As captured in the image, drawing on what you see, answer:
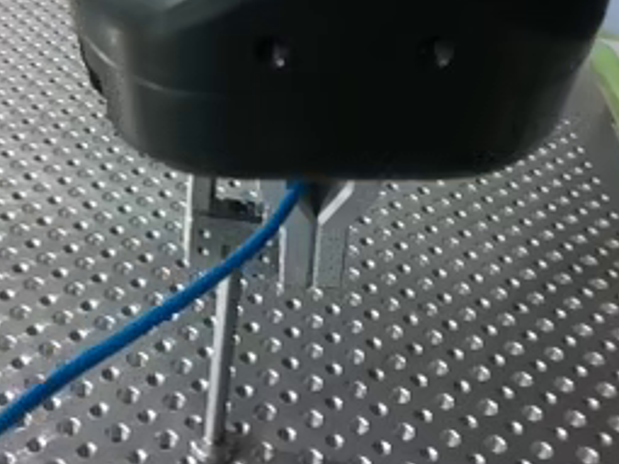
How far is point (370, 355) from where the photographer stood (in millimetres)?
356

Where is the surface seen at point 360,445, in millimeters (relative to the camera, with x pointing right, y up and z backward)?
(21, -90, -314)

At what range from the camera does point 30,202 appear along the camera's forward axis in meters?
0.41

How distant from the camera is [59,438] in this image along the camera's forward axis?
29.3 cm

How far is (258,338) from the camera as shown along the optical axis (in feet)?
1.16

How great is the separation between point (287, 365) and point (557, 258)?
0.19 metres

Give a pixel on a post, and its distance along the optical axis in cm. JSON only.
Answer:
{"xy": [222, 365], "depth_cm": 26.7}

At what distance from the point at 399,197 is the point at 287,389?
0.18 metres

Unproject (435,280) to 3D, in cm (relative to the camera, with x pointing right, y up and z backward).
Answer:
(6.9, -2.6, -40.8)

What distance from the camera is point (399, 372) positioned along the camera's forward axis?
1.150ft

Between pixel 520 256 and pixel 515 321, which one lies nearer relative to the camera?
pixel 515 321

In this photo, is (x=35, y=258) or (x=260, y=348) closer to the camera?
(x=260, y=348)

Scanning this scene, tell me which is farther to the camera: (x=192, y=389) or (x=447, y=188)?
(x=447, y=188)

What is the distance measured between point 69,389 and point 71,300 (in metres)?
0.06

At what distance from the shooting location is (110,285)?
366mm

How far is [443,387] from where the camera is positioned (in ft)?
1.14

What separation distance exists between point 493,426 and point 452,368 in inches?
1.36

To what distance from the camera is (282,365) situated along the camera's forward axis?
1.127 ft
